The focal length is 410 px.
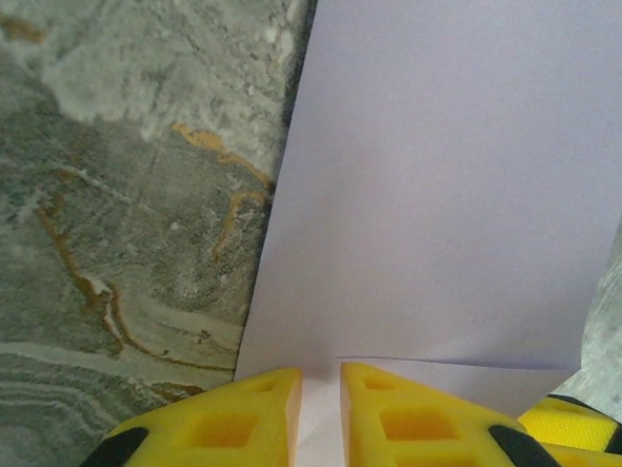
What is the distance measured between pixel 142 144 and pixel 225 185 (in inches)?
0.54

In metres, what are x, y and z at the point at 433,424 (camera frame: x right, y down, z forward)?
(0.021, 0.032, 0.069)

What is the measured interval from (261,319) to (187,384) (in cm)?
1.7

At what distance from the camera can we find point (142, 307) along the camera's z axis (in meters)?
0.062

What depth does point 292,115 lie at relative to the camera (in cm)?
6.5

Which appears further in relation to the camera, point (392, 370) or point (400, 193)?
point (392, 370)

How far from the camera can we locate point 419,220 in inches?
3.55

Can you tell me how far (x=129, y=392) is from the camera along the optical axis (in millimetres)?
67

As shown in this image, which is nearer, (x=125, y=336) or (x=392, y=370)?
(x=125, y=336)

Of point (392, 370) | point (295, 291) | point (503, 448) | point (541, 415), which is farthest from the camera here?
point (541, 415)

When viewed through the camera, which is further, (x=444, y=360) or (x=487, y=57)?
(x=444, y=360)

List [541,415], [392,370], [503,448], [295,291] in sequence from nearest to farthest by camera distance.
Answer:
[503,448], [295,291], [392,370], [541,415]

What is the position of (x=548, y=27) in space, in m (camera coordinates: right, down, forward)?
(0.051, -0.044, 0.088)

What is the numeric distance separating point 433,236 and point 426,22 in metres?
0.045

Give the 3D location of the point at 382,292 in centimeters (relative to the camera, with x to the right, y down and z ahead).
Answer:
(1.6, 1.3, 9.3)

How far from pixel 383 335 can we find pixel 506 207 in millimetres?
45

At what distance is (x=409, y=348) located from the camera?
105 mm

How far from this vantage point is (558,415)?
0.430 feet

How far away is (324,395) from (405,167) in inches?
2.21

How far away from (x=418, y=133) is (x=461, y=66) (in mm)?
15

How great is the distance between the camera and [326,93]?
0.218 feet

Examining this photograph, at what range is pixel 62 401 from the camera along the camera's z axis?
6.0 cm

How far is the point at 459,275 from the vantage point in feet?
0.342
